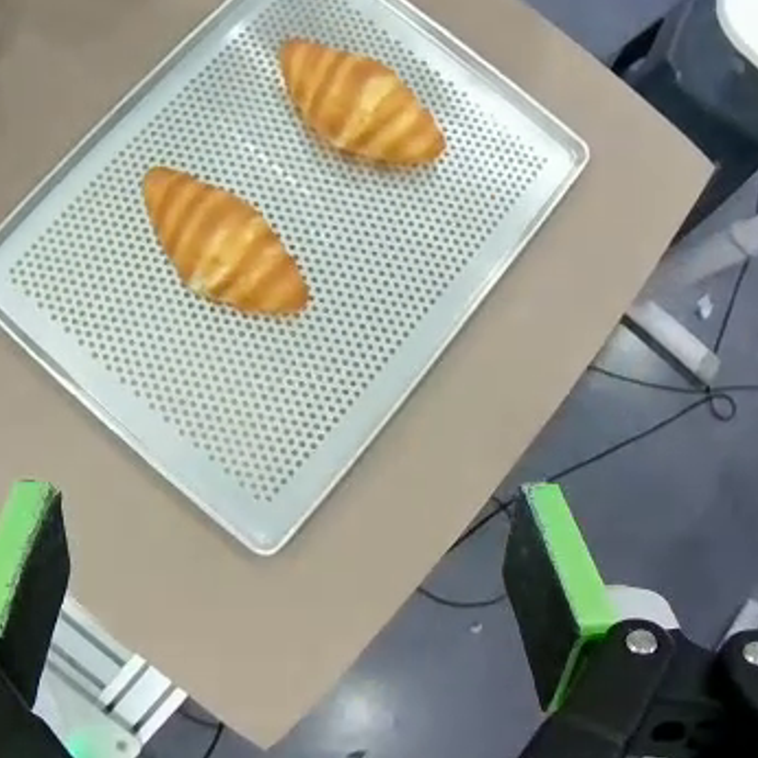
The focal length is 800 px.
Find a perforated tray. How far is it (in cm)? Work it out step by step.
Location: (253, 408)
Edge pixels: (125, 101), (432, 359)
Size in pixels = √((432 − 125)² + (359 − 101)²) = 401 px
Actual size ≈ 30.6 cm
Distance = focal length × actual size / size in pixels = 800 × 30.6 / 401 = 61.0 cm
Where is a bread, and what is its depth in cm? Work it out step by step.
Location: (228, 255)
Edge pixels: (166, 167), (267, 312)
Size in pixels = √((267 − 166)² + (312 − 167)²) = 177 px
Actual size ≈ 12.9 cm
Distance = focal length × actual size / size in pixels = 800 × 12.9 / 177 = 58.3 cm
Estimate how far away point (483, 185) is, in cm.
60.8
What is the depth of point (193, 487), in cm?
54.1
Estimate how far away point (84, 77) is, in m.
0.61
